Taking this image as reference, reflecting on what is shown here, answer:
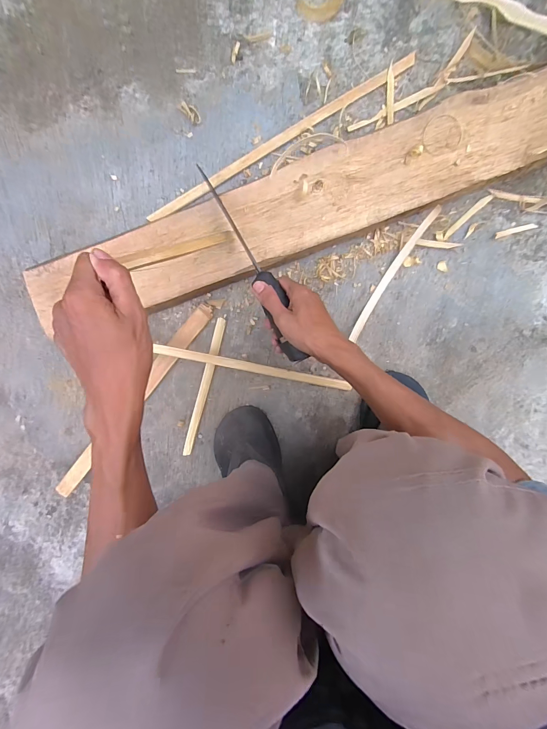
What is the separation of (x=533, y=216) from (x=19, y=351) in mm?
876

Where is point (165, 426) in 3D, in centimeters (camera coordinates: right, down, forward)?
(-19.2, 11.1, 56.8)

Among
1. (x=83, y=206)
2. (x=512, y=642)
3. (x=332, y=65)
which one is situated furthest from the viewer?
(x=83, y=206)

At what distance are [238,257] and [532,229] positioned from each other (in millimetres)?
454

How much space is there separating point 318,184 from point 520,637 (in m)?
0.492

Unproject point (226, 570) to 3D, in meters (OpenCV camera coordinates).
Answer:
(-0.026, 0.114, 0.177)

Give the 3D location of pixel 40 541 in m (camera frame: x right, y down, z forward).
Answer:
(-0.445, 0.338, 0.610)

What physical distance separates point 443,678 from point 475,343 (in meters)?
0.512

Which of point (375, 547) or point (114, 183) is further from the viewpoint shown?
point (114, 183)

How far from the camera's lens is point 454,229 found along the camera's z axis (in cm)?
49.7

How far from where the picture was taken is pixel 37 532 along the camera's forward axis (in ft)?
2.001

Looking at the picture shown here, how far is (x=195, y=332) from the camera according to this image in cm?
53.6

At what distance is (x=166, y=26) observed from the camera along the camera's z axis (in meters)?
0.478

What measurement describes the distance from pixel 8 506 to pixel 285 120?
0.834 meters

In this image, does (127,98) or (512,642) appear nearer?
(512,642)

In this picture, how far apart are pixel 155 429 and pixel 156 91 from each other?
21.43 inches

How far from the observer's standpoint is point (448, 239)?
0.501 meters

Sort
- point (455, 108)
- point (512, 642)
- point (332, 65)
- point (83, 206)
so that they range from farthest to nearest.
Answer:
point (83, 206) → point (332, 65) → point (455, 108) → point (512, 642)

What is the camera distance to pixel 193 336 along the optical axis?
0.537m

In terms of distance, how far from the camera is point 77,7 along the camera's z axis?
0.479 m

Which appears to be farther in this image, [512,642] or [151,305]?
[151,305]

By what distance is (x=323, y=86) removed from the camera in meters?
0.479

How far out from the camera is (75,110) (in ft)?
1.654
